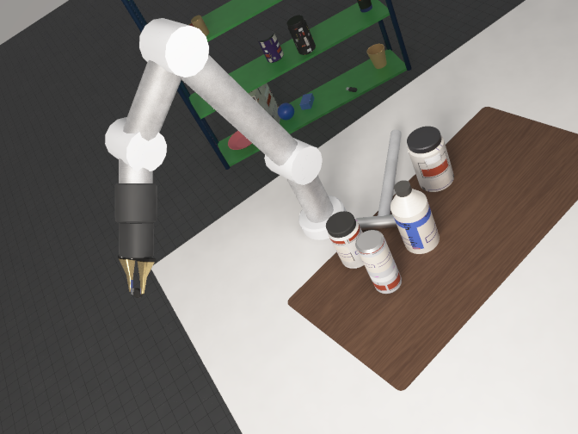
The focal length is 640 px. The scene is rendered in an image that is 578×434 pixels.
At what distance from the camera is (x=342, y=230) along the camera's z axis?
122.0 centimetres

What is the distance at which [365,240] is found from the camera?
1.154 metres

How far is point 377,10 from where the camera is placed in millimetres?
2598

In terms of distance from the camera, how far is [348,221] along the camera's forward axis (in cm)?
122.9

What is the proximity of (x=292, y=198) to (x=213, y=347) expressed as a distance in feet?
1.328

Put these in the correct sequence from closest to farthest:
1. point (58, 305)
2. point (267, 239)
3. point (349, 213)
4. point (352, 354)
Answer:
1. point (352, 354)
2. point (349, 213)
3. point (267, 239)
4. point (58, 305)

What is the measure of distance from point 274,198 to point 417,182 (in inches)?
13.47

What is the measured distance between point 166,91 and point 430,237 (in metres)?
0.561

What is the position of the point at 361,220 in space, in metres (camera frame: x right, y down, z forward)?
(0.151, 0.006, 1.342)

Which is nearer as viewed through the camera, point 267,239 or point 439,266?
point 439,266

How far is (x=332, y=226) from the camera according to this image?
1.237 m

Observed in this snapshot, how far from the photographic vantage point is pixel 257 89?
8.680 ft

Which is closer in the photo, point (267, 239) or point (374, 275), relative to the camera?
point (374, 275)

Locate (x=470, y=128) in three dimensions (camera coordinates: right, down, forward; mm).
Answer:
(402, -196, 1439)

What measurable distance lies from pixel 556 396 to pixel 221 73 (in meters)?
0.733

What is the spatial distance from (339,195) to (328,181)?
0.063 meters

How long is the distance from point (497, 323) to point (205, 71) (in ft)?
2.120

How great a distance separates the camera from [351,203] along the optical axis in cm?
142.4

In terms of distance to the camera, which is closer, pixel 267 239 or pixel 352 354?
pixel 352 354

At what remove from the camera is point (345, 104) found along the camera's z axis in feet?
9.016

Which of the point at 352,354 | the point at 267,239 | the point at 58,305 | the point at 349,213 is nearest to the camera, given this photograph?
the point at 352,354

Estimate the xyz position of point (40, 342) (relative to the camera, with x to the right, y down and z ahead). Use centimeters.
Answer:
(-96.3, 48.6, 247.5)

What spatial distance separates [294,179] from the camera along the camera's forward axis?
4.086 feet
